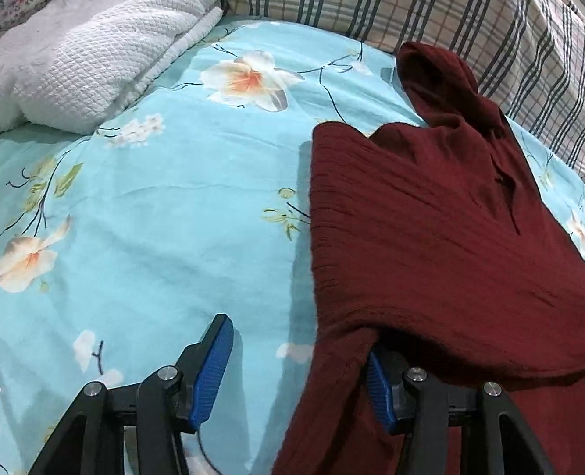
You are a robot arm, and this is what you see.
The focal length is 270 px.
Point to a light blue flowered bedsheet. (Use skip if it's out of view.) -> (143,220)
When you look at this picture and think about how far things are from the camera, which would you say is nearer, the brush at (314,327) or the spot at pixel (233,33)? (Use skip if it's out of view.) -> skip
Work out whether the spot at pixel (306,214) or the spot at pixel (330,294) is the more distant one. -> the spot at pixel (306,214)
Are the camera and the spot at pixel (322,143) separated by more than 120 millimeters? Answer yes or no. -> yes
